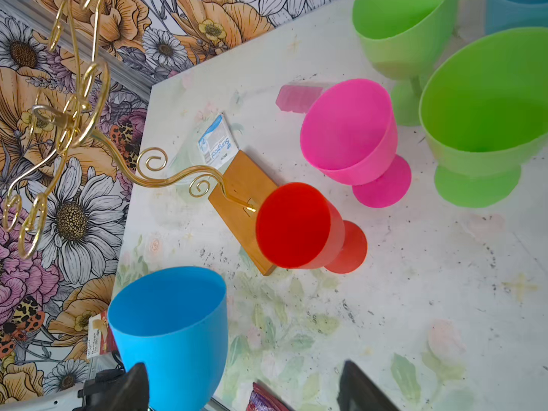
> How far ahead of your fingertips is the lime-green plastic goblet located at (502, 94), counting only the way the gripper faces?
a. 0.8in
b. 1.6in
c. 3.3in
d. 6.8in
d. 6.8in
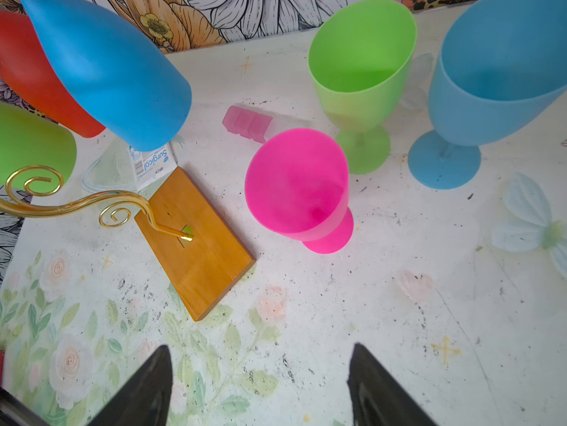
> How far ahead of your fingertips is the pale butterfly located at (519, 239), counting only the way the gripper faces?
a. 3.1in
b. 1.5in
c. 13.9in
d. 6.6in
d. 6.6in
